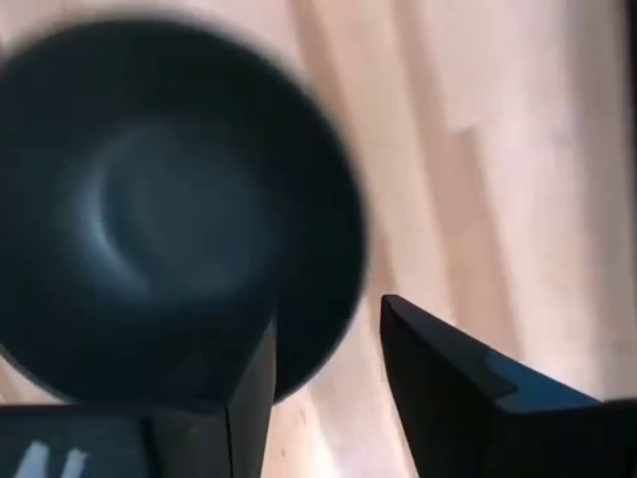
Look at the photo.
Test item: indicate whether the black bowl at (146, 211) is located left or right of the gripper.
(A) left
(B) right
-> (A) left
How much does the wrist need to advance for the fingertips to be even with the black bowl?
(A) 175 millimeters
(B) 100 millimeters
-> (B) 100 millimeters
